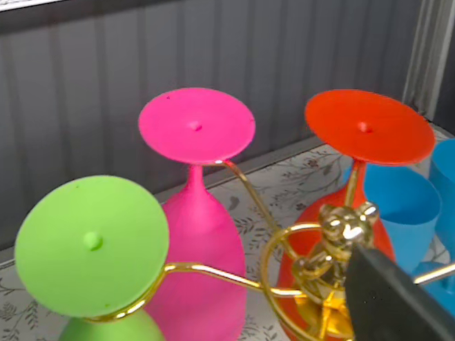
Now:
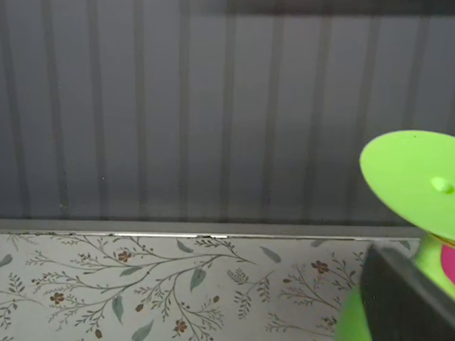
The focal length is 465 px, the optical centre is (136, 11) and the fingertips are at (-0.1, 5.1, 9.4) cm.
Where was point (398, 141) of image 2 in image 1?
[61, 197]
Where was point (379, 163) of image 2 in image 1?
[37, 235]
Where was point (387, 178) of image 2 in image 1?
[41, 255]
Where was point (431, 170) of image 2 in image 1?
[84, 224]
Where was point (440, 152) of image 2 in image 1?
[96, 199]
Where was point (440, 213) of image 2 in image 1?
[81, 281]
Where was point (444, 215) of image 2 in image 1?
[84, 282]
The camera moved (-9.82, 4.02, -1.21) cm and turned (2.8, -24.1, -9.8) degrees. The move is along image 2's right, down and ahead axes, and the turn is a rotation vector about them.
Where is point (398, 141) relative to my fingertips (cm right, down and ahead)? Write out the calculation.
Match in image 1: (61, 197)
Lens distortion: small
Corrected for the turn = (61, 197) rotated by (-2.8, 24.1, 9.8) degrees = (225, 227)
Disparity in x = 225 - 398 = -173 px
Pixels from centre = 225 - 136 = 89 px
Depth = (focal length × move right - pixels from centre × move ahead) / disparity = (465 × (-9.82) - 89 × (-1.21)) / (-173) = (-4566.3 - (-107.69)) / (-173) = -4458.61 / (-173) = 25.8 cm
Right of the camera ≈ 14.5 cm
Down from the camera ≈ 6.8 cm
Offset = (right, down, depth) - fingertips = (14.5, 6.8, 25.8) - (-0.1, 5.1, 9.4) = (14.6, 1.7, 16.4) cm
Between the fingers? no
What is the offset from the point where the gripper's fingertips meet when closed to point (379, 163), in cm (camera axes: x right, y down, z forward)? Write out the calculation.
Match in image 1: (37, 235)
Lens distortion: small
Corrected for the turn = (37, 235) rotated by (-2.8, 24.1, 9.8) degrees = (195, 256)
Disparity in x = 195 - 379 = -184 px
Pixels from centre = 195 - 136 = 59 px
Depth = (focal length × move right - pixels from centre × move ahead) / disparity = (465 × (-9.82) - 59 × (-1.21)) / (-184) = (-4566.3 - (-71.39)) / (-184) = -4494.91 / (-184) = 24.4 cm
Right of the camera ≈ 12.7 cm
Down from the camera ≈ 7.5 cm
Offset = (right, down, depth) - fingertips = (12.7, 7.5, 24.4) - (-0.1, 5.1, 9.4) = (12.8, 2.4, 15.0) cm
Between the fingers? no
